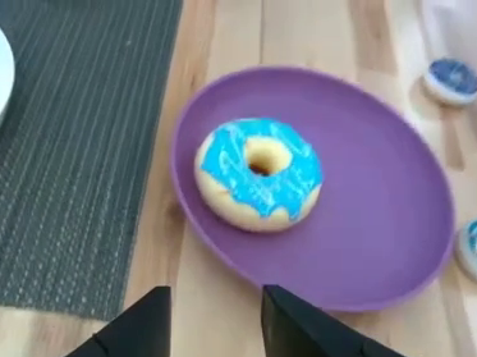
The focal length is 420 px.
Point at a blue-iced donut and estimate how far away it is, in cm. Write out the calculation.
Location: (260, 177)
Edge pixels: (214, 131), (301, 218)
Apparent span = √((301 − 214)² + (218 − 131)²) = 123 px
Physical span ≈ 7.8 cm
Depth = focal length × physical span ÷ apparent span = 420 × 7.8 ÷ 123 = 26.6 cm
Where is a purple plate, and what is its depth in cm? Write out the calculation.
Location: (359, 256)
Edge pixels: (174, 138), (452, 237)
Apparent span = √((452 − 174)² + (237 − 138)²) = 295 px
Physical span ≈ 19.1 cm
Depth = focal length × physical span ÷ apparent span = 420 × 19.1 ÷ 295 = 27.2 cm
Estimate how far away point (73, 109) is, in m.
0.301
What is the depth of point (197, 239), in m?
0.266
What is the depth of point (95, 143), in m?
0.290
